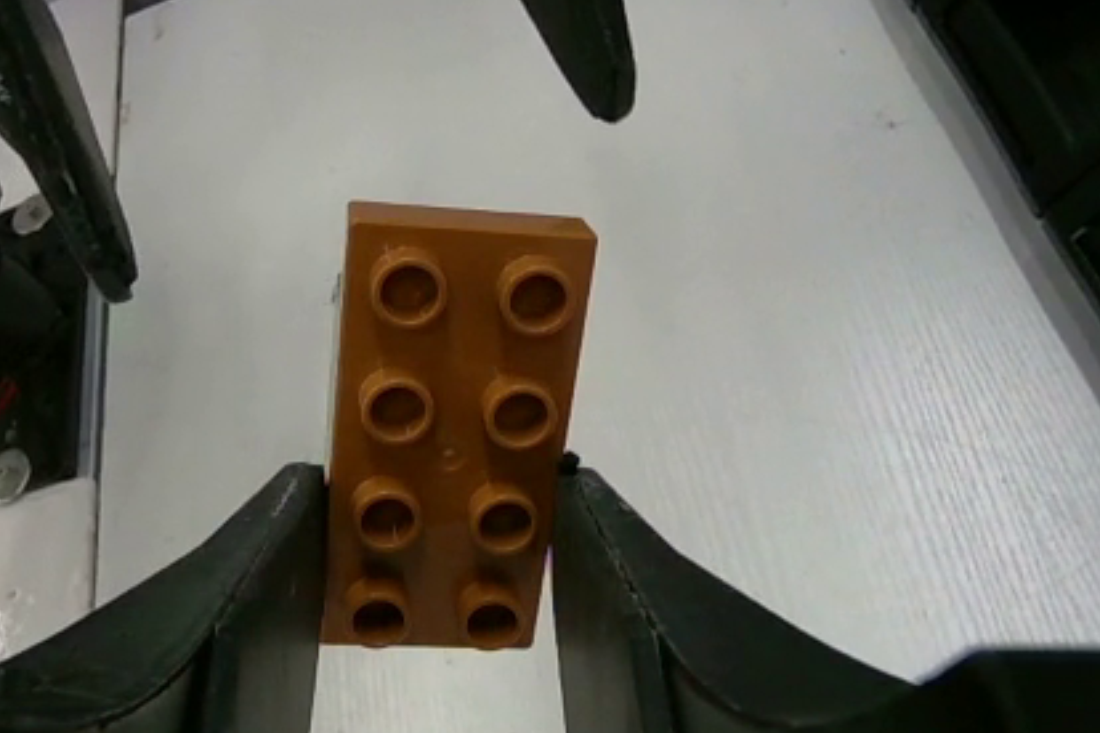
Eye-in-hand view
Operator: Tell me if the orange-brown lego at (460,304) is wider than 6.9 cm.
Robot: No
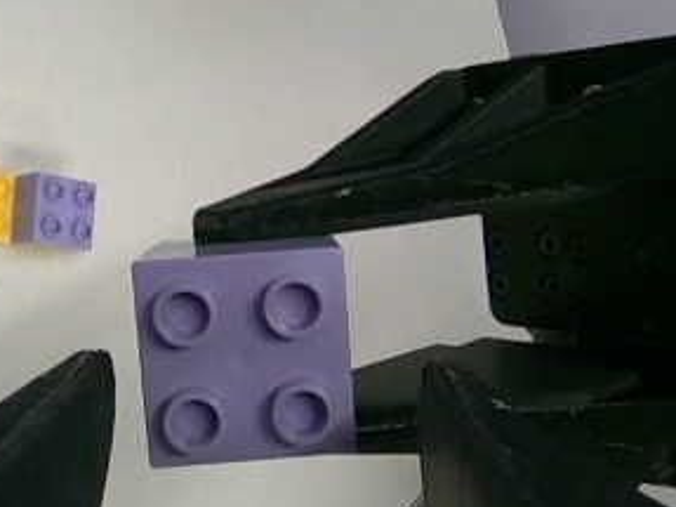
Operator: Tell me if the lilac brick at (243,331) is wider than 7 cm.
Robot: No
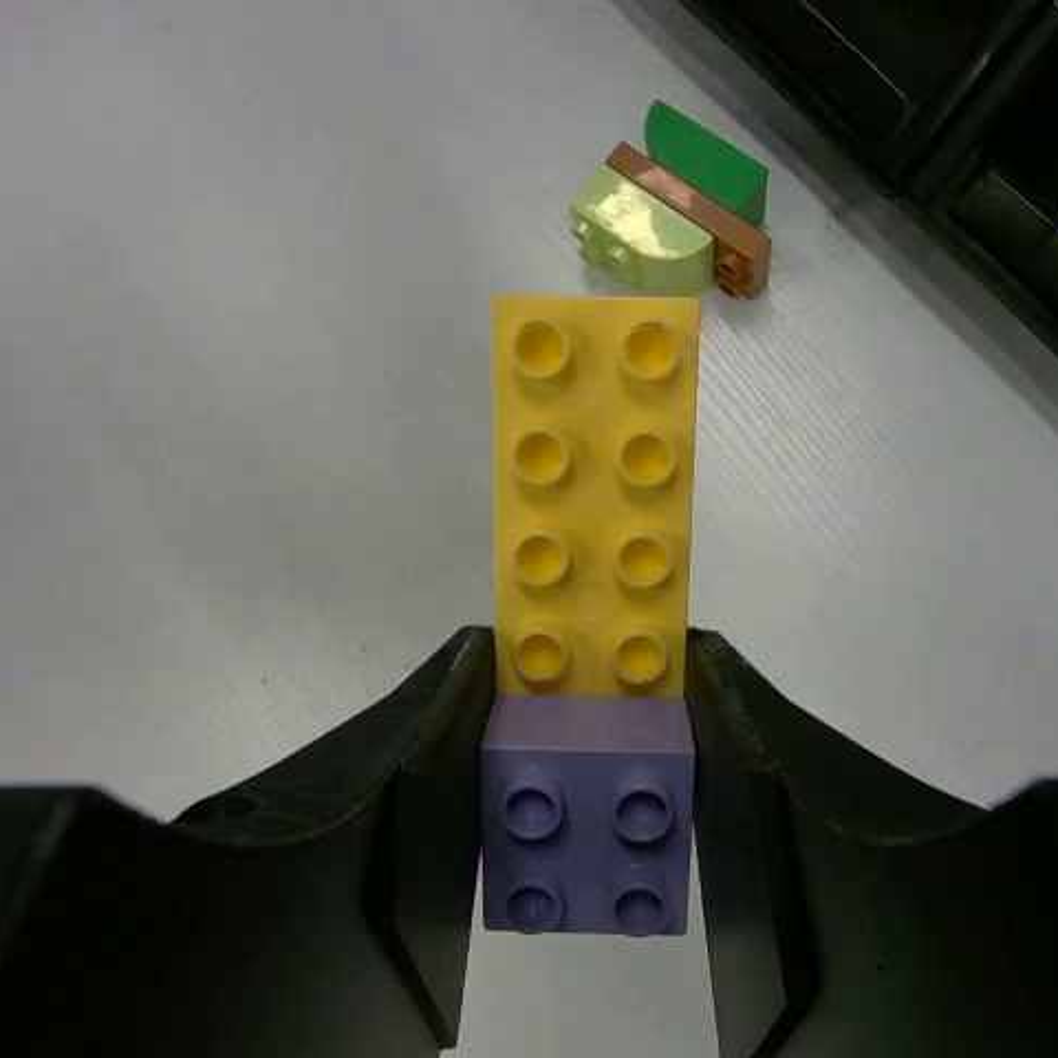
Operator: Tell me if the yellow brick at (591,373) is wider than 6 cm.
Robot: No
